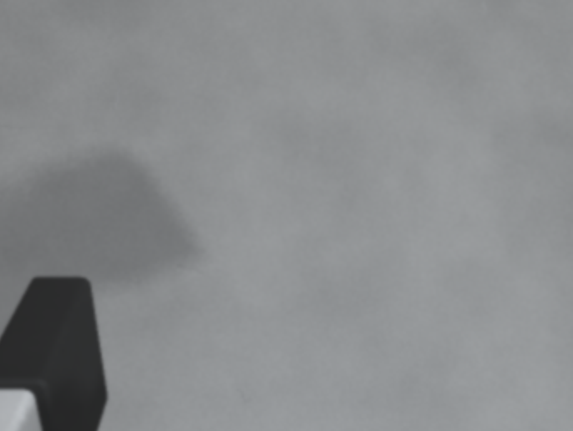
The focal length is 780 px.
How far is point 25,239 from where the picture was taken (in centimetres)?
20.4

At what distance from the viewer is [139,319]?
0.200 metres

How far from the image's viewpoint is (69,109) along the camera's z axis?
0.217 metres

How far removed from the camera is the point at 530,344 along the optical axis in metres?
0.208

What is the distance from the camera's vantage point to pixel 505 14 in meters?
0.239

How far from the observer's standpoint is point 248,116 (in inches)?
8.70

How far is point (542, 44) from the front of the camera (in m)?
0.237
